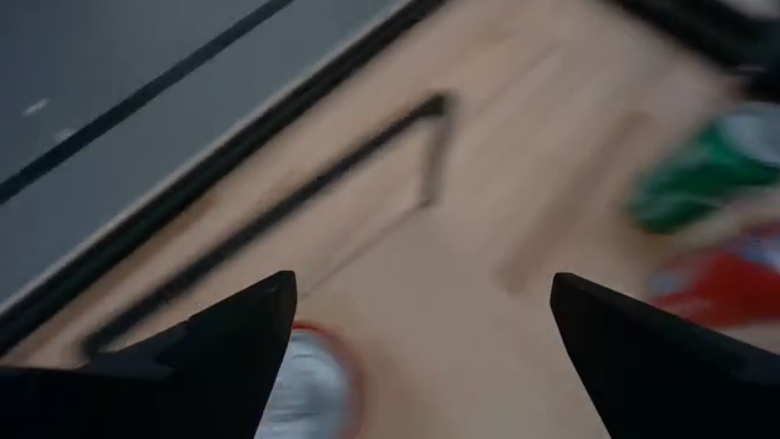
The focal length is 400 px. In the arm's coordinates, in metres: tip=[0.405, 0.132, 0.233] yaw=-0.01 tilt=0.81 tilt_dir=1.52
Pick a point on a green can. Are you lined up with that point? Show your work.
Green can: pixel (724, 166)
Spot straight below the gripper: (396, 367)
Error right in the image: about 0.227 m
Error up in the image: about 0.125 m
Image right, in the arm's axes = (cos(yaw), sin(yaw)) = (cos(-0.01), sin(-0.01)) = (1.000, -0.010)
Image up, in the arm's axes = (-sin(yaw), cos(yaw)) = (0.010, 1.000)
Move = error right * image right + error up * image up = 0.227 * (1.000, -0.010) + 0.125 * (0.010, 1.000) = (0.228, 0.123) m
Goal = tip + move = (0.405, 0.132) + (0.228, 0.123) = (0.633, 0.255) m
Length of the move = sqrt(0.228^2 + 0.123^2) = 0.259 m
Lined up (within 0.02 m)? 0.259 >= 0.02, so no
